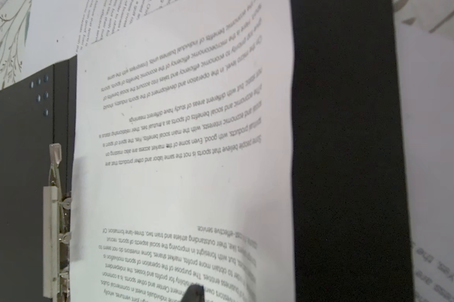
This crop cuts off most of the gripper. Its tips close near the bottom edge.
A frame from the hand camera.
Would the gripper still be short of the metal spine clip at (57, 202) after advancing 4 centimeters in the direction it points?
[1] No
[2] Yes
[2] Yes
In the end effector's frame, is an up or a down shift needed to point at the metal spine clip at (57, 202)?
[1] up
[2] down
[2] down
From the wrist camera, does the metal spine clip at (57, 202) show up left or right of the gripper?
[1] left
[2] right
[1] left
